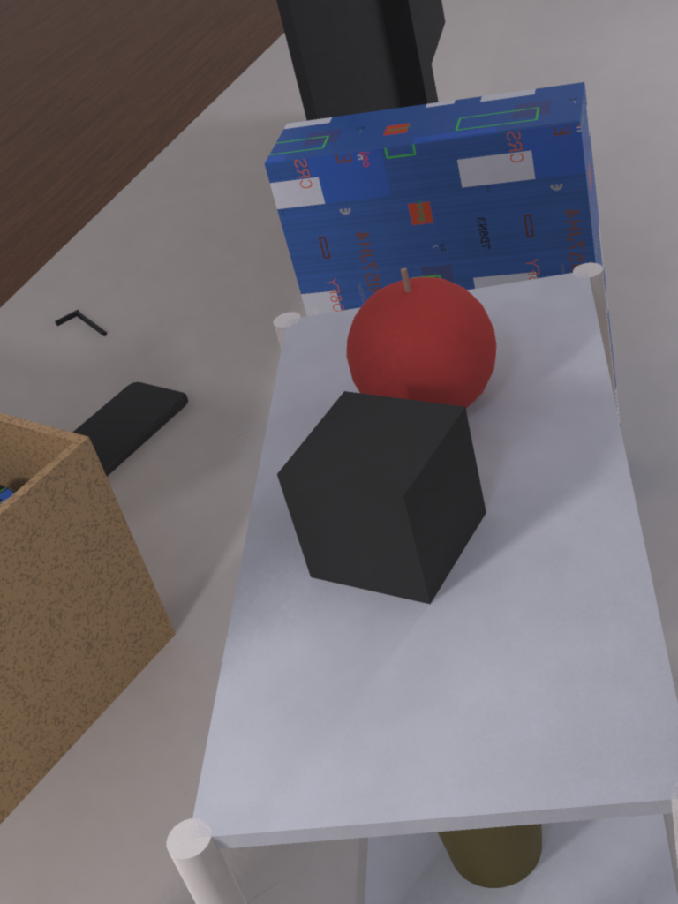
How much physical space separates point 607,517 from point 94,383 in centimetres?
73.6

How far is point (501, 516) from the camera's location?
45.5cm

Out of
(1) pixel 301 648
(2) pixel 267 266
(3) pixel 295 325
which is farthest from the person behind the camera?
(2) pixel 267 266

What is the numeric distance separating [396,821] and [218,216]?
3.451 feet

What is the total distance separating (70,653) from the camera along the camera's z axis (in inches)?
28.54

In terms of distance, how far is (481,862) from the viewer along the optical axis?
57.5cm

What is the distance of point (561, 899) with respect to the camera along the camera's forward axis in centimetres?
58.0

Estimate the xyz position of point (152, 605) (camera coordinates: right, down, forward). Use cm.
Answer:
(-12.3, 10.1, 77.7)

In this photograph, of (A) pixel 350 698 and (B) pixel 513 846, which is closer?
(A) pixel 350 698

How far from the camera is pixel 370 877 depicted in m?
0.613

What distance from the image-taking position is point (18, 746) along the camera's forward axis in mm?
705

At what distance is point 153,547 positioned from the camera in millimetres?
882

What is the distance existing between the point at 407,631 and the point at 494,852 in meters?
0.204

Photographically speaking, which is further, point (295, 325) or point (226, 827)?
point (295, 325)

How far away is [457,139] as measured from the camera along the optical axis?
66.0 cm

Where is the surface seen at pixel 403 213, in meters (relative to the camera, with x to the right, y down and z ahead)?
(0.038, -0.140, 0.696)

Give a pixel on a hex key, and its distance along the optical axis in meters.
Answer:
(83,319), 1.193 meters

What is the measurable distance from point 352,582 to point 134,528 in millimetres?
493
